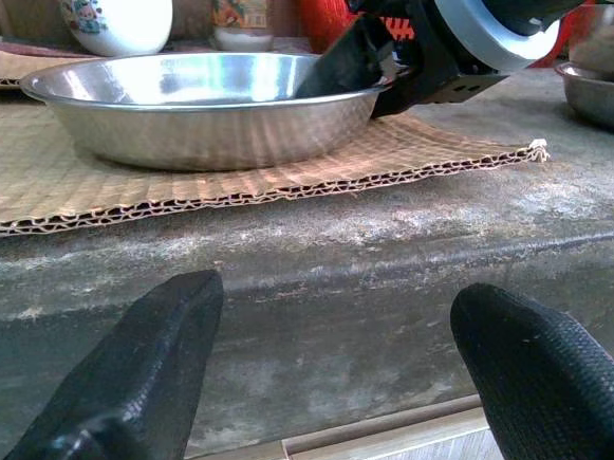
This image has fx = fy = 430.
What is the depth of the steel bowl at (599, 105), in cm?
25.6
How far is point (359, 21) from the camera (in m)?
0.200
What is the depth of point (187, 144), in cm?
14.9
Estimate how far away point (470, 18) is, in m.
0.151
